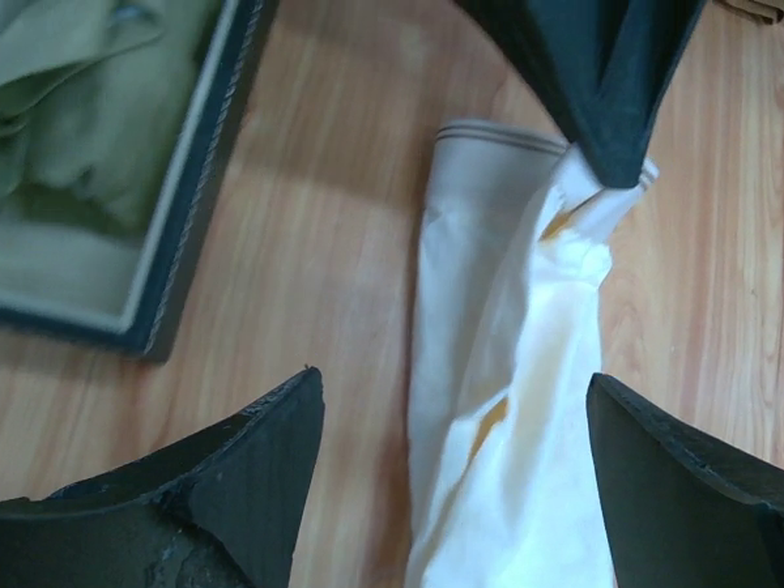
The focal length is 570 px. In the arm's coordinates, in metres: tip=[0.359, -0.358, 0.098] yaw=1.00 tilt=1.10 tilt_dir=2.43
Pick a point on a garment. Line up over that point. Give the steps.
Garment: at (75, 90)
Going straight down, the gripper lands at: (396, 400)
Offset right in the image ≈ -0.107 m
Offset up in the image ≈ 0.082 m
Image right, in the arm's axes = (cos(yaw), sin(yaw)) = (cos(1.00), sin(1.00)) = (0.540, 0.841)
Image up, in the arm's axes = (-sin(yaw), cos(yaw)) = (-0.841, 0.540)
Move = offset right × image right + offset up × image up = -0.107 × (0.540, 0.841) + 0.082 × (-0.841, 0.540) = (-0.127, -0.046) m
Target = tip + move = (0.359, -0.358) + (-0.127, -0.046) = (0.232, -0.404) m
Distance to move = √((-0.127)² + (-0.046)²) = 0.135 m
Lined up to begin with (within 0.02 m)? 0.135 ≥ 0.02, so no
